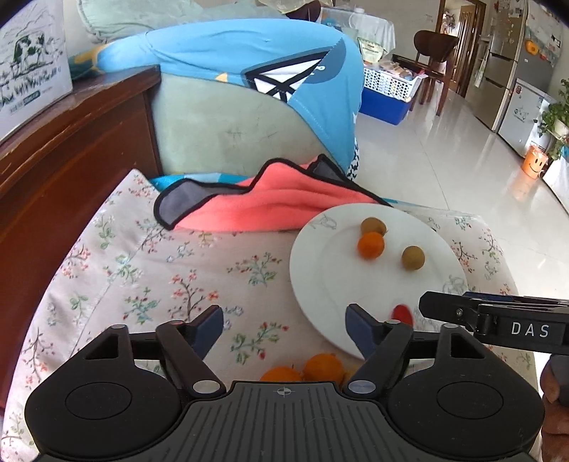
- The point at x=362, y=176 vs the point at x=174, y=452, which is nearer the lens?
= point at x=174, y=452
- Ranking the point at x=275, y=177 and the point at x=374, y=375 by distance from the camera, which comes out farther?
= point at x=275, y=177
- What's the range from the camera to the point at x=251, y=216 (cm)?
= 30.6
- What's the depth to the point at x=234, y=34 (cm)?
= 25.4
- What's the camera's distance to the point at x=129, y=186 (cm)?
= 30.6
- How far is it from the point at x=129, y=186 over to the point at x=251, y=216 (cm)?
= 17.6
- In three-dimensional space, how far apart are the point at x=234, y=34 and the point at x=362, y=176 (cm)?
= 86.9
